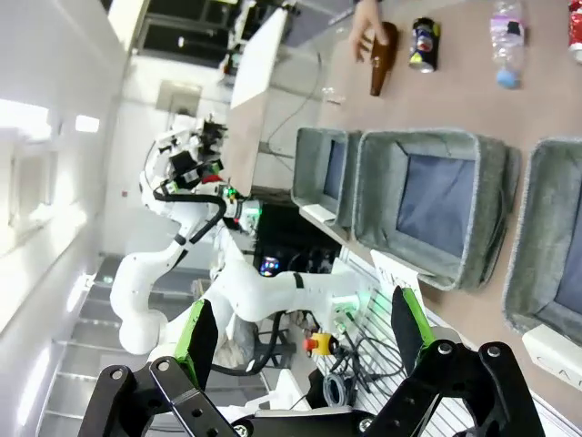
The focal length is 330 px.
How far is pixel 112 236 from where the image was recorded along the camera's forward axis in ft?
18.71

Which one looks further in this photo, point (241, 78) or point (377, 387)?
point (241, 78)

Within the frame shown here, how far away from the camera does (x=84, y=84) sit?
3.54 meters

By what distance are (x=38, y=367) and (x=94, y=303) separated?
177.8 centimetres

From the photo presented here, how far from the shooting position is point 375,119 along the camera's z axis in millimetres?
773

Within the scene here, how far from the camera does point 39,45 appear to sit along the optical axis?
7.191 feet

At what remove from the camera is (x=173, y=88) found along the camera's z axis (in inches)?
210.22

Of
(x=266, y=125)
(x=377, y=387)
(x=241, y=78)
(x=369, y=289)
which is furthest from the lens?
(x=241, y=78)

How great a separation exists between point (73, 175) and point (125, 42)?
8.867ft

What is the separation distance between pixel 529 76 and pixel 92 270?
19.563 feet

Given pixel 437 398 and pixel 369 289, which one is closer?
pixel 437 398

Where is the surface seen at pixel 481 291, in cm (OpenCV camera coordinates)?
(29.4, 10.2, 44.8)

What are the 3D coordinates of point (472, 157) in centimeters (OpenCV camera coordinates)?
(28.9, -11.0, 46.8)

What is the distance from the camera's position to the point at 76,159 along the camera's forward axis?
3.82 metres

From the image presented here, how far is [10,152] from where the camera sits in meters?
2.17

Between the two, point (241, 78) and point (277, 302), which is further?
point (241, 78)

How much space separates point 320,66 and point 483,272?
6.928ft

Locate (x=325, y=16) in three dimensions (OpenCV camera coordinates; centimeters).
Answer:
(37.8, -232.9, 318.4)

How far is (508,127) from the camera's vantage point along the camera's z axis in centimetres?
42.1

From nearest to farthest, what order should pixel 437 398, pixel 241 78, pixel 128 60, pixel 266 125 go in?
1. pixel 437 398
2. pixel 266 125
3. pixel 241 78
4. pixel 128 60

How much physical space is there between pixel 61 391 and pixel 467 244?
3.99 meters

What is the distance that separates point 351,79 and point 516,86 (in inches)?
21.96

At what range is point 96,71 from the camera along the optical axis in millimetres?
3847
